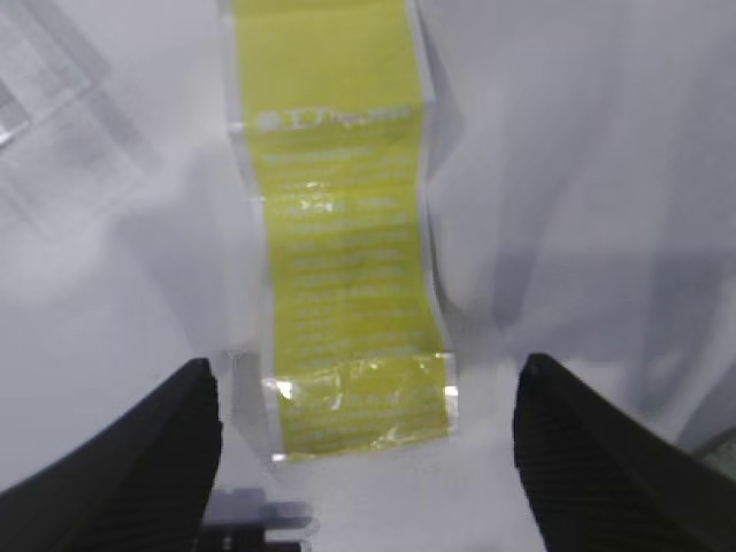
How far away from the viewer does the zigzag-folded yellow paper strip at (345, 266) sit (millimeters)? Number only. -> 123
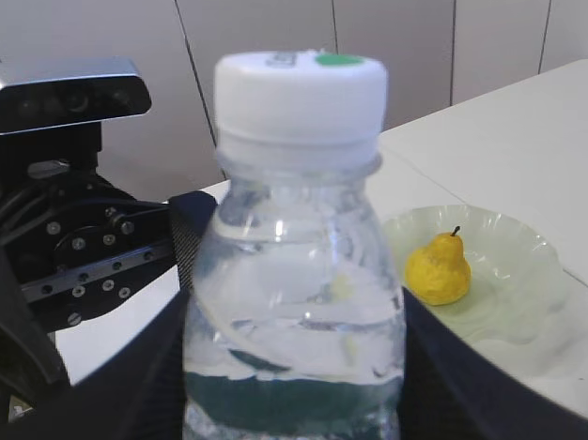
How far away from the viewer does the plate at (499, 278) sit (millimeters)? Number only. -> 599
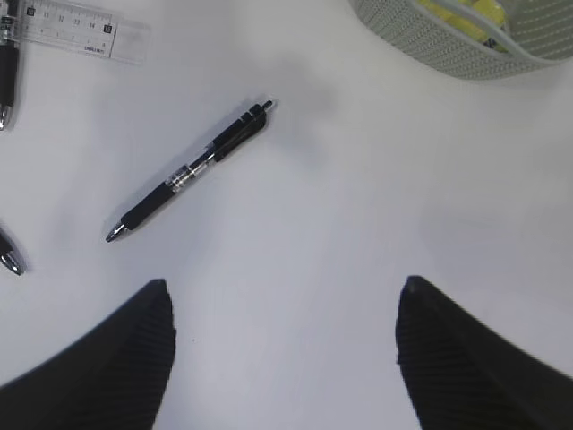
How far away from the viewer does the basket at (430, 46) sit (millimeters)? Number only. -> 296
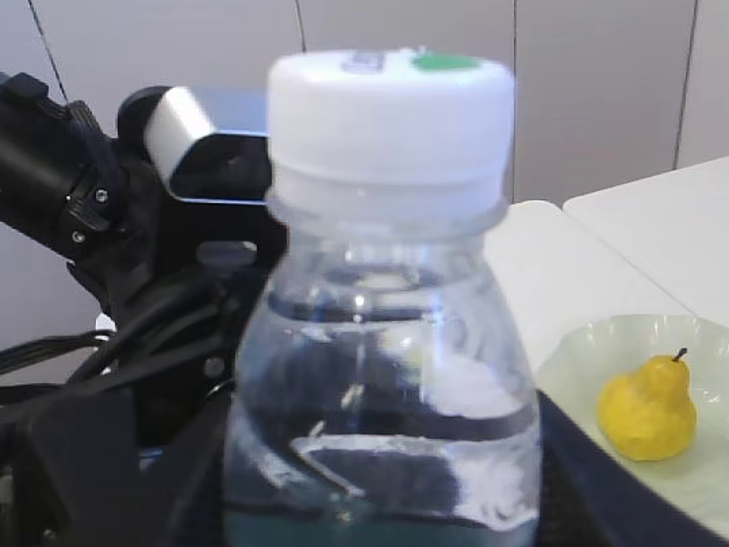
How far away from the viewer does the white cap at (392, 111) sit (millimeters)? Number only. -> 94
